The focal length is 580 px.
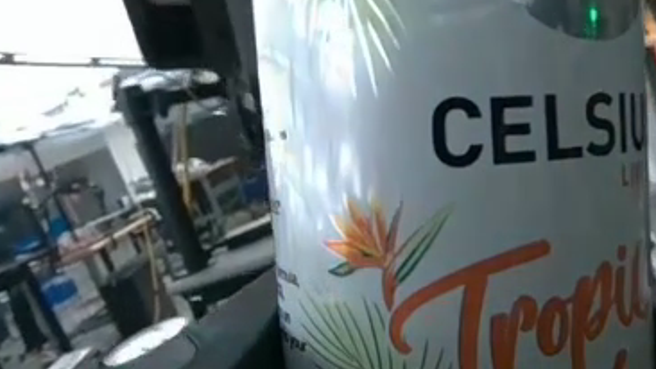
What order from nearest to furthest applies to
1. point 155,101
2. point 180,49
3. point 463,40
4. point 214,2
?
point 463,40 < point 214,2 < point 180,49 < point 155,101

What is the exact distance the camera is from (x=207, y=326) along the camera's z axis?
79mm

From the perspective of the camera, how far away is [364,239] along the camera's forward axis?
70mm

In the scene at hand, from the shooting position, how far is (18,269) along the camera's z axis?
409.7 cm

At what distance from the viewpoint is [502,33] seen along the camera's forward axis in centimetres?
6.5

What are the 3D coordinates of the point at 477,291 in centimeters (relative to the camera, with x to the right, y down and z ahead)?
(1.8, 1.3, 6.7)

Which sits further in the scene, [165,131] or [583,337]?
[165,131]

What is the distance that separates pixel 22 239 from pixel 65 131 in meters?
0.84

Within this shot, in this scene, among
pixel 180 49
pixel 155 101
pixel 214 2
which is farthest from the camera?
pixel 155 101

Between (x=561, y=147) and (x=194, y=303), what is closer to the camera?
(x=561, y=147)

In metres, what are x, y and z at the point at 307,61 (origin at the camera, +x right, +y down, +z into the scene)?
(-0.002, -0.015, 0.072)

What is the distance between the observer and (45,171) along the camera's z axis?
14.524 feet

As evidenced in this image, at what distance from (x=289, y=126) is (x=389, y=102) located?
0.047 ft

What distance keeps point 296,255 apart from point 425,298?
18mm

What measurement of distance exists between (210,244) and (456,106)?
130.3cm

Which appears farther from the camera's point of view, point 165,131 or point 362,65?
point 165,131

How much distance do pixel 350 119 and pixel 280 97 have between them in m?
0.01

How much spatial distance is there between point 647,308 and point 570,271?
1.6 cm

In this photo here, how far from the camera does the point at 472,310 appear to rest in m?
0.07

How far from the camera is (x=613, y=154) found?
0.07 meters

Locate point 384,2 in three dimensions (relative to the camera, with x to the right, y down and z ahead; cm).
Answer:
(0.7, -2.1, 6.7)

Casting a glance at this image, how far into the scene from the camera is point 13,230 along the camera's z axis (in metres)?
4.11

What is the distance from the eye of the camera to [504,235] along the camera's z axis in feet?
0.22
